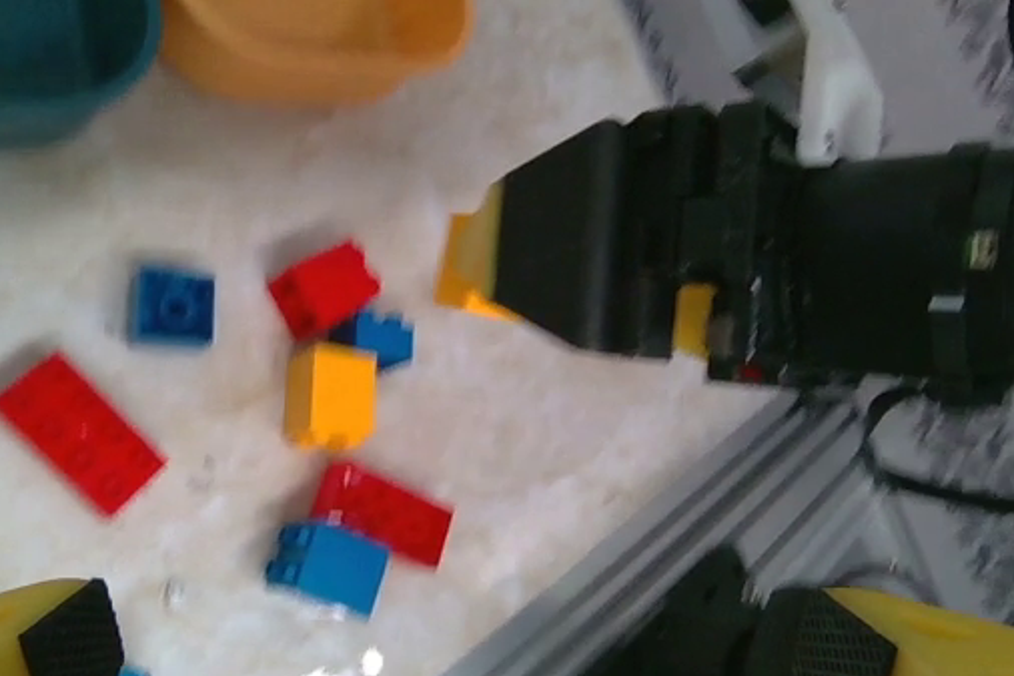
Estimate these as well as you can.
The estimated width of the blue lego located at column 325, row 560 is 0.03 meters.
The length of the blue lego located at column 325, row 560 is about 0.05 meters.
